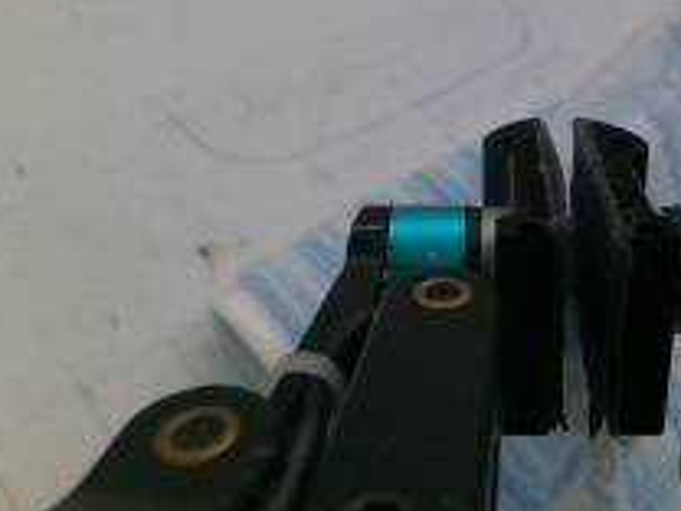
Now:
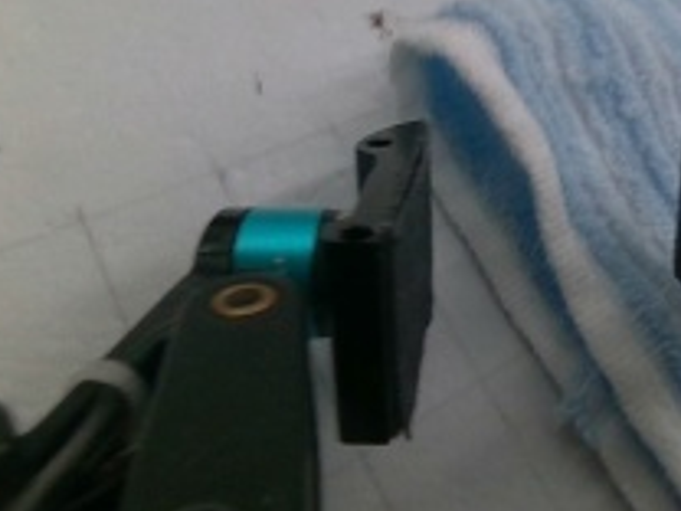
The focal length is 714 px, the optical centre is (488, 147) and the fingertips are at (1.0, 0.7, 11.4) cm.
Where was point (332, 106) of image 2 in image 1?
[169, 323]
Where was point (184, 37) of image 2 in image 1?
[56, 294]
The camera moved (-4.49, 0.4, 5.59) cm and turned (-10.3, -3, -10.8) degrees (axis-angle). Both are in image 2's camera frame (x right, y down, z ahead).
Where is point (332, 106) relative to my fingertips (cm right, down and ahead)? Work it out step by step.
In image 1: (169, 323)
Lens distortion: small
Corrected for the turn = (169, 323) rotated by (10.3, 3, 10.8) degrees = (204, 133)
Shift in x = 204 - 332 = -128 px
Pixels from centre = 204 - 488 = -284 px
Depth = (focal length · move right - pixels from centre · move ahead) / shift = (714 · (-4.49) - (-284) · 5.59) / (-128) = (-3205.86 - (-1587.56)) / (-128) = -1618.3 / (-128) = 12.6 cm
Right of the camera = (x - centre x) · depth / focal length = (332 - 488) · 12.6 / 714 = -2.8 cm
Down from the camera = (y - centre y) · depth / focal length = (106 - 147) · 12.6 / 714 = -0.7 cm
From the fingertips = (right, down, depth) - fingertips = (-2.8, -0.7, 12.6) - (1.0, 0.7, 11.4) = (-3.8, -1.4, 1.2) cm
Between the fingers? no
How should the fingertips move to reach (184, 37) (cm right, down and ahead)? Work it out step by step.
In image 1: (56, 294)
Lens distortion: small
Corrected for the turn = (56, 294) rotated by (10.3, 3, 10.8) degrees = (102, 86)
Shift in x = 102 - 184 = -82 px
Pixels from centre = 102 - 488 = -386 px
Depth = (focal length · move right - pixels from centre · move ahead) / shift = (714 · (-4.49) - (-386) · 5.59) / (-82) = (-3205.86 - (-2157.74)) / (-82) = -1048.12 / (-82) = 12.8 cm
Right of the camera = (x - centre x) · depth / focal length = (184 - 488) · 12.8 / 714 = -5.4 cm
Down from the camera = (y - centre y) · depth / focal length = (37 - 147) · 12.8 / 714 = -2.0 cm
From the fingertips = (right, down, depth) - fingertips = (-5.4, -2.0, 12.8) - (1.0, 0.7, 11.4) = (-6.4, -2.7, 1.4) cm
Between the fingers? no
